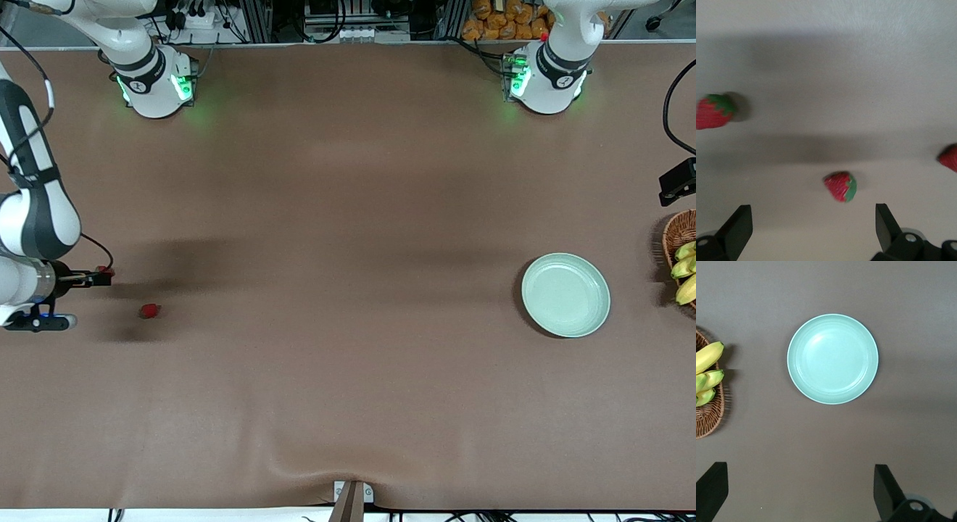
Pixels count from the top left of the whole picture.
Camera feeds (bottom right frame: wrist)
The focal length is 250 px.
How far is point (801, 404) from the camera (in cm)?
59.7
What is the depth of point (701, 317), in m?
0.568
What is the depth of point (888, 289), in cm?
53.2
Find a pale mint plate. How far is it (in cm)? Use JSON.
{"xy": [833, 357], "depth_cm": 56.3}
